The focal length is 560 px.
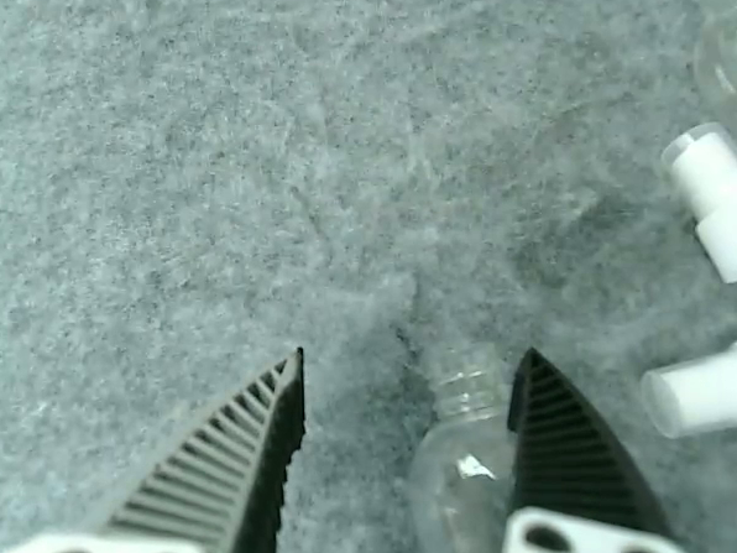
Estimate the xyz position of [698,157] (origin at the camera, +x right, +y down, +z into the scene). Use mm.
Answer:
(84, -30, 145)

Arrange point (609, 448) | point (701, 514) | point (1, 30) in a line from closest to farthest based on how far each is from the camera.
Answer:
point (609, 448) → point (701, 514) → point (1, 30)

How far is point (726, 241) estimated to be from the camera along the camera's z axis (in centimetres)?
13.5

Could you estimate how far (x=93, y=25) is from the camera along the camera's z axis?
0.184m

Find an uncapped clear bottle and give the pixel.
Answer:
(463, 412)

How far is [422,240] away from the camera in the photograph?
154 mm

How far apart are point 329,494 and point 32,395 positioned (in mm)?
87

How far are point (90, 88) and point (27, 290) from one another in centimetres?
6.6

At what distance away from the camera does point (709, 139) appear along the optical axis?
5.82 inches

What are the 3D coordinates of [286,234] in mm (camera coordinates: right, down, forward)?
(-23, -12, 159)

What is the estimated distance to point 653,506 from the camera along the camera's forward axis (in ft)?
0.272

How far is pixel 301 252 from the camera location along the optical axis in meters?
0.157

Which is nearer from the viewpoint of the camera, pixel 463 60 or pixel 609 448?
pixel 609 448

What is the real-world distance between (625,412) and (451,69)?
0.106 metres

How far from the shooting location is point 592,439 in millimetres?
97

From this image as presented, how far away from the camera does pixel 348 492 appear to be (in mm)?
140

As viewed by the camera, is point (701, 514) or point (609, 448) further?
point (701, 514)

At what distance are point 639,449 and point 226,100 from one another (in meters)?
0.150
